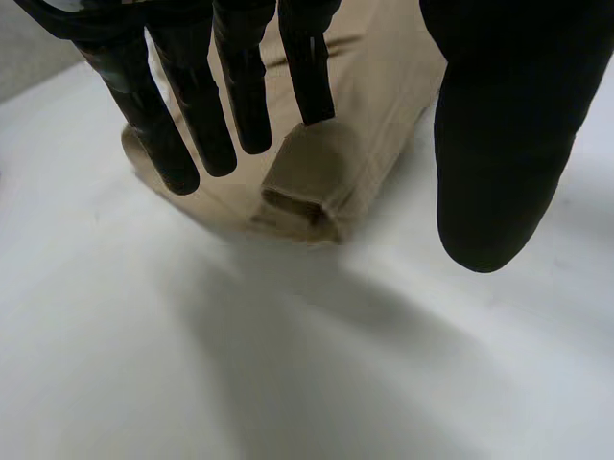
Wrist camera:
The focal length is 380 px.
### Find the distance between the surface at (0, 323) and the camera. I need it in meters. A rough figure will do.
0.22

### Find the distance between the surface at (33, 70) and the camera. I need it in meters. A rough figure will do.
0.62

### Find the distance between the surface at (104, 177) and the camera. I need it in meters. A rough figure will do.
0.31

